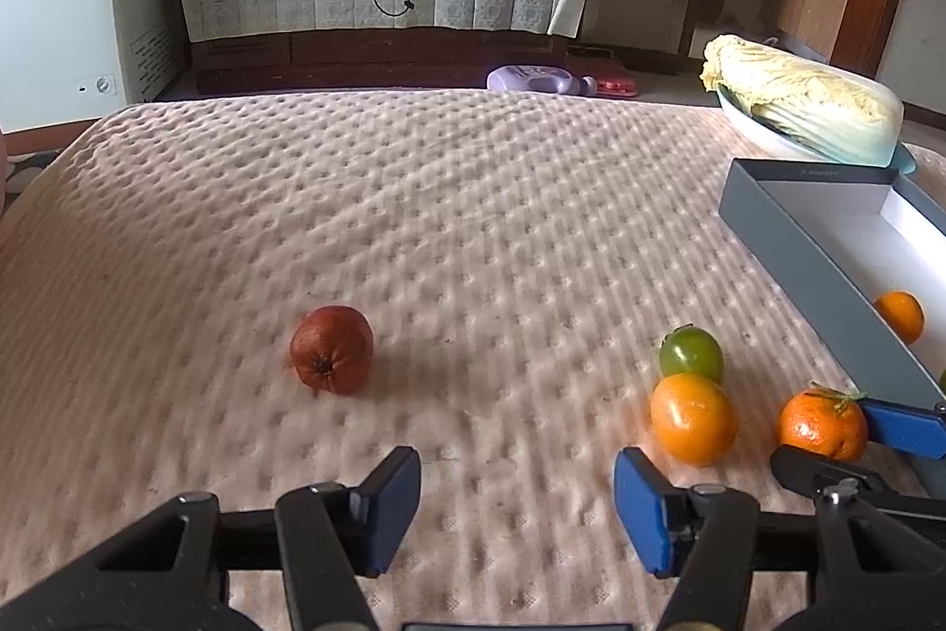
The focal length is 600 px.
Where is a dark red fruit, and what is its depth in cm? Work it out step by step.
Position in the image: (331, 349)
Edges: (326, 390), (337, 305)
Span in the image = sqrt((337 - 326)**2 + (390 - 305)**2) = 86 px
Real span ~ 3.3 cm
Depth = focal length * real span / span in the image = 600 * 3.3 / 86 = 23.0 cm
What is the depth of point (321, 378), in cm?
21.9
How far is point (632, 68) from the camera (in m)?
2.035
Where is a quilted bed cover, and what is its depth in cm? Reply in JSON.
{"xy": [522, 247], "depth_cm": 31.9}
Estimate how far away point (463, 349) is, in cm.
25.8
